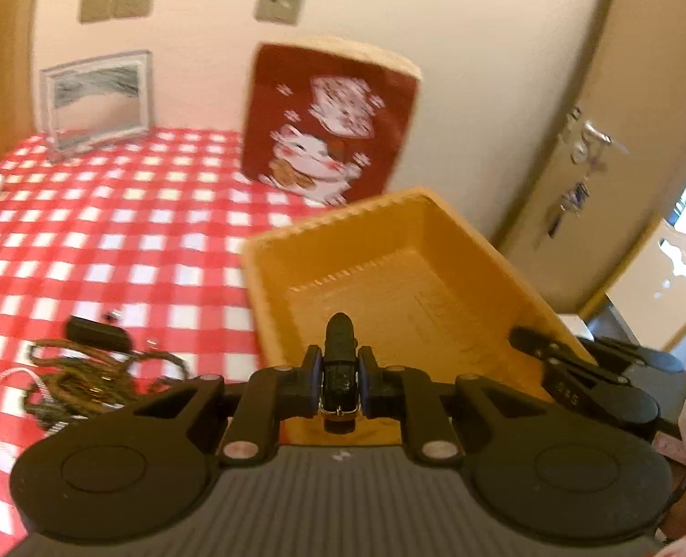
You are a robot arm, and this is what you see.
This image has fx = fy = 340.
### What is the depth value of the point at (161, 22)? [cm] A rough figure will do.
43

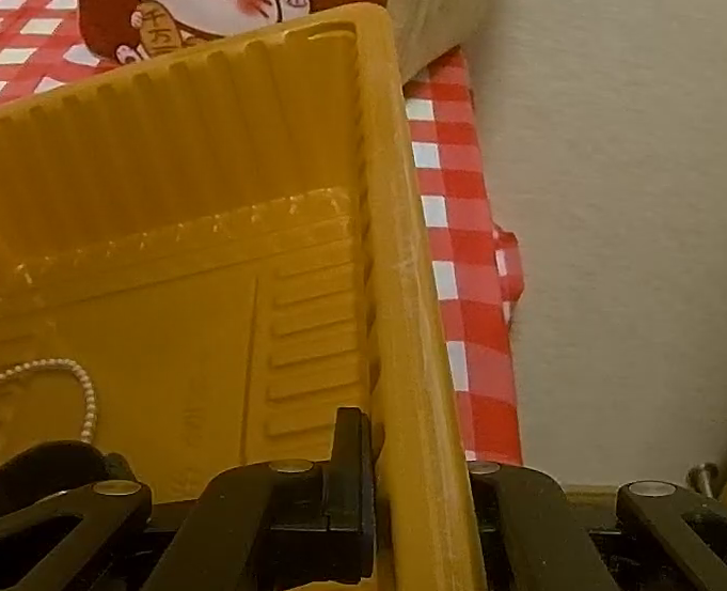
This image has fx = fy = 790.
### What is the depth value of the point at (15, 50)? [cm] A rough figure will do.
51

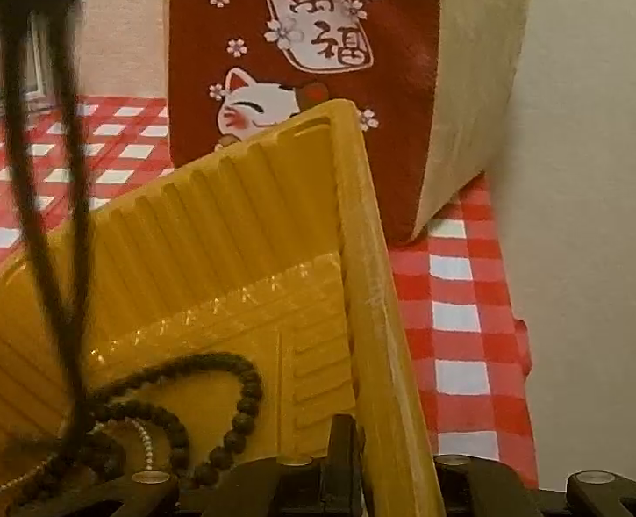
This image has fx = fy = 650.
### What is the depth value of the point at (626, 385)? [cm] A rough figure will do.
83

